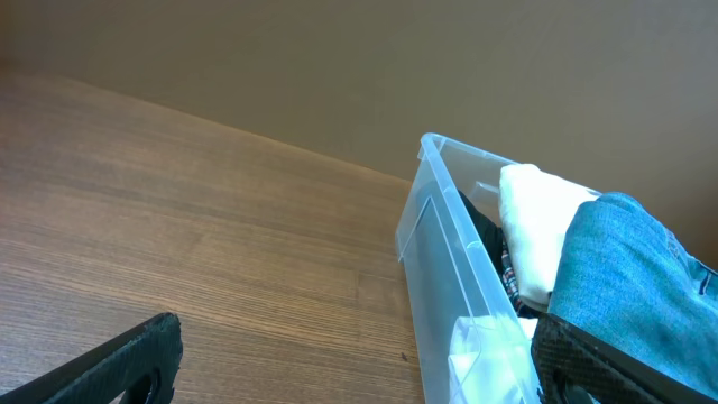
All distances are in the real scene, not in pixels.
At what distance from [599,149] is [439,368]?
541mm

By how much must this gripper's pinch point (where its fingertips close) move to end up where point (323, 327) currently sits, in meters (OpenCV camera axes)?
(-0.030, 0.072, 0.214)

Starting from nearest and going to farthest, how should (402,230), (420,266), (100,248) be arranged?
(100,248), (420,266), (402,230)

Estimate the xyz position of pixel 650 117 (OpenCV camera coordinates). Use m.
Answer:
(0.475, -0.140, 0.590)

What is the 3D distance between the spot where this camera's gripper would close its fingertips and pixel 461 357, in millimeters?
169

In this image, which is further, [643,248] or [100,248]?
[100,248]

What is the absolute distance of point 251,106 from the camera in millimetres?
568

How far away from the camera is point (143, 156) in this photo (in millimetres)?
430

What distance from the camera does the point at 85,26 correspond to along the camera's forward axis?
0.50 metres

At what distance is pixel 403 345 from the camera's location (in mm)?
322

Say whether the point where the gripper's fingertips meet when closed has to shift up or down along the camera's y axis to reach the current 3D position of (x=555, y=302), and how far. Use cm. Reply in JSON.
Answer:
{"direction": "down", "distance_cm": 3.5}

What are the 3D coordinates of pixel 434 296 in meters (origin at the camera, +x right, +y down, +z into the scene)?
(0.062, 0.079, 0.307)

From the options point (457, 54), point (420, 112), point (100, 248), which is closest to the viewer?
point (100, 248)

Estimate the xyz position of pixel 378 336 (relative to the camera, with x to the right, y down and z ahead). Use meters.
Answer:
(0.016, 0.117, 0.321)

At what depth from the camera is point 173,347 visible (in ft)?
0.30

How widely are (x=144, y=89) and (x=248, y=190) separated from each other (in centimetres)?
27.0

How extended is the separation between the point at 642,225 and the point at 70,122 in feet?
1.99

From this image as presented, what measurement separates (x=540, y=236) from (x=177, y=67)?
1.746 ft

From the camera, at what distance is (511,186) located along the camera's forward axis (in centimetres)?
41.1

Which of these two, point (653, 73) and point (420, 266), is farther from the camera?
point (653, 73)

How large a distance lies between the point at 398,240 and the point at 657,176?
1.775 ft

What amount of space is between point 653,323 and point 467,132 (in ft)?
1.35

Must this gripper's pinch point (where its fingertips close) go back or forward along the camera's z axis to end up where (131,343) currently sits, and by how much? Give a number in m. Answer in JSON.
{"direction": "back", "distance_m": 0.020}

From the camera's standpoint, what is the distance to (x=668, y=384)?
0.06 m

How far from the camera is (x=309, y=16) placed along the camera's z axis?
0.50m

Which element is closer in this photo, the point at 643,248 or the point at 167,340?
the point at 167,340

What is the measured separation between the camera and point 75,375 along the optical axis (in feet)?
0.20
